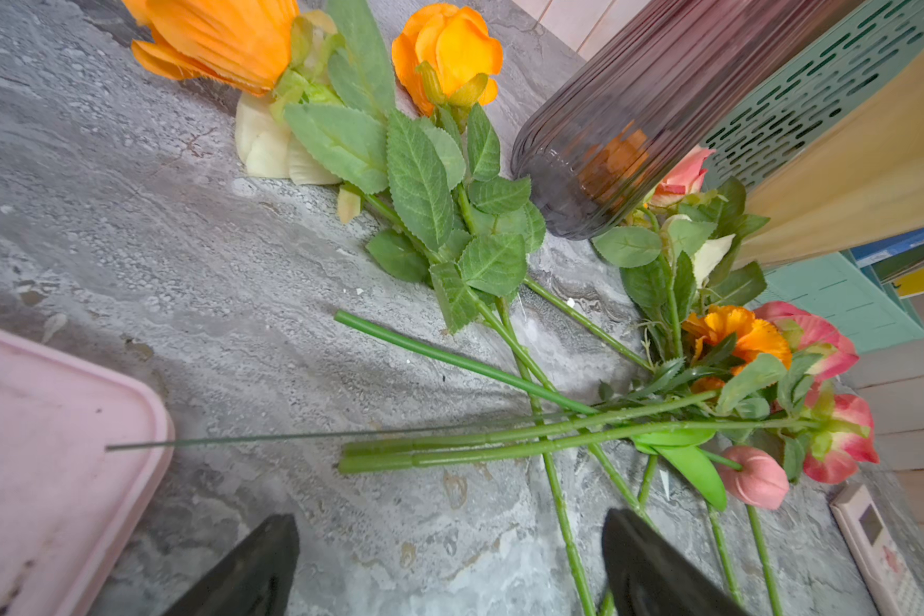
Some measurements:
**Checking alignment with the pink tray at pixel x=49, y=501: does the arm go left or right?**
It's left for the pink tray at pixel x=49, y=501.

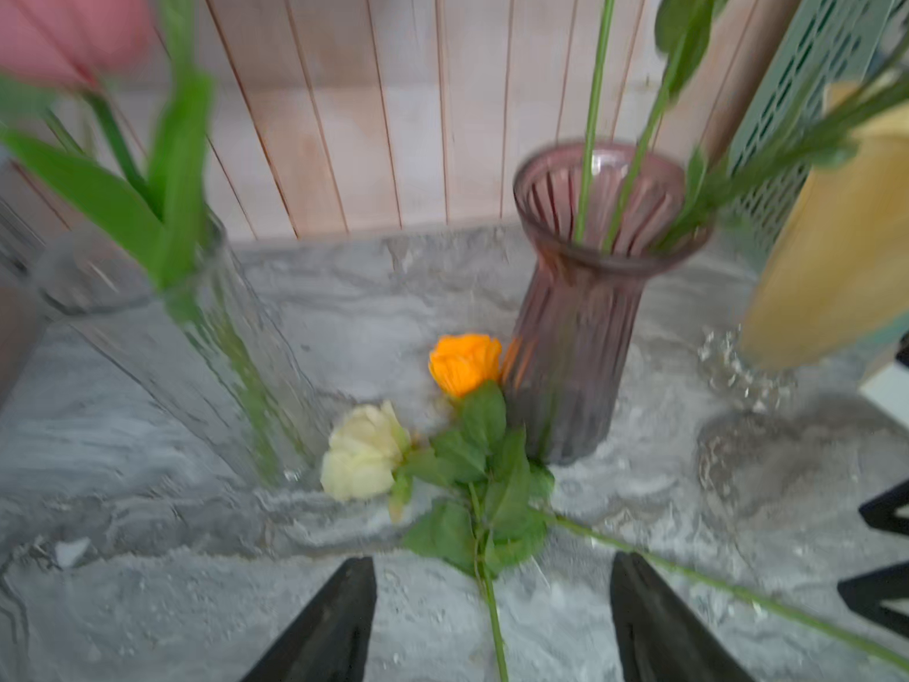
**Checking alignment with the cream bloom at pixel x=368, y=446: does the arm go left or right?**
It's left for the cream bloom at pixel x=368, y=446.

